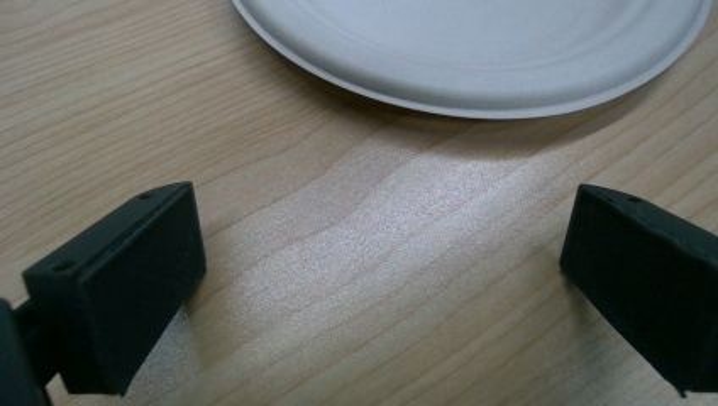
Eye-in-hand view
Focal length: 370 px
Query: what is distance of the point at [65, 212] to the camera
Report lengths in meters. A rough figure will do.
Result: Its depth is about 0.11 m.
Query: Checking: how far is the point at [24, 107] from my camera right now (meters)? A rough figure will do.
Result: The camera is 0.12 m from the point at [24, 107].
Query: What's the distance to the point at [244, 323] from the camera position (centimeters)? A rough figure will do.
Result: Roughly 10 cm from the viewpoint.
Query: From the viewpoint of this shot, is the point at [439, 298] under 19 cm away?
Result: Yes.
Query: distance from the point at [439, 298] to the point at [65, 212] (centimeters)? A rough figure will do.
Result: I'd say 11 cm.
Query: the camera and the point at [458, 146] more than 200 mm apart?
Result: No.
